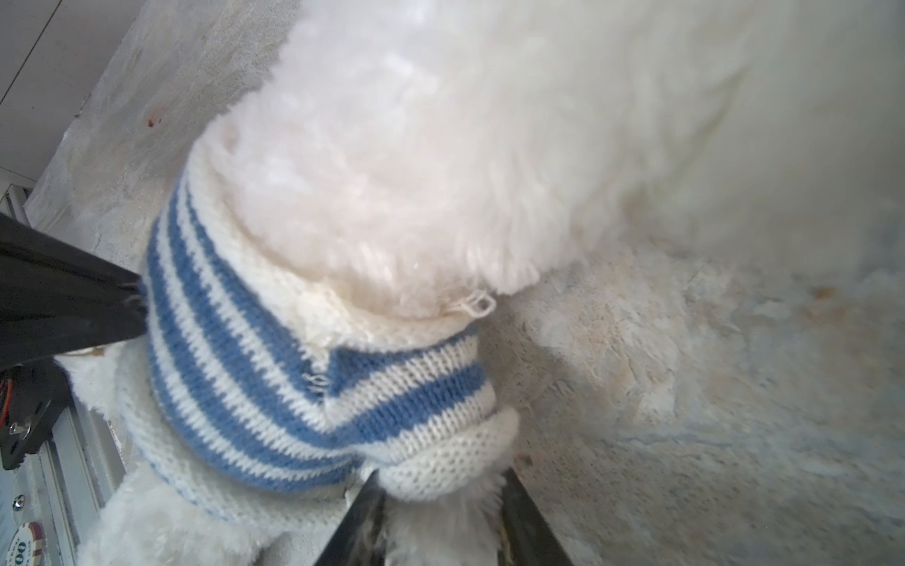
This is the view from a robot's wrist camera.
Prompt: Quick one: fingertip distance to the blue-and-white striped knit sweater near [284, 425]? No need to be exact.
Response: 45 millimeters

